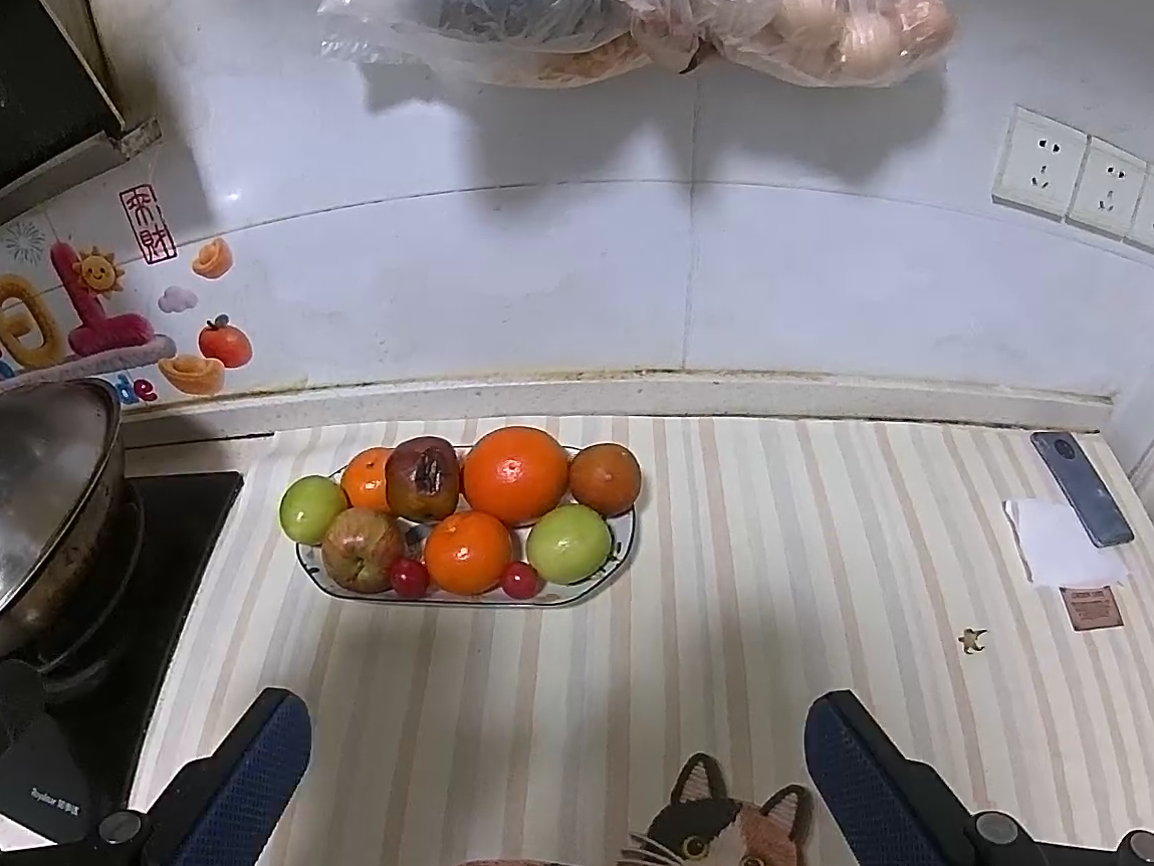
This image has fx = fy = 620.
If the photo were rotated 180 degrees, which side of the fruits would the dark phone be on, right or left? left
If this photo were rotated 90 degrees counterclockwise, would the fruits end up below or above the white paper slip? below
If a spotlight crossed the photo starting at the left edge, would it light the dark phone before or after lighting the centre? after
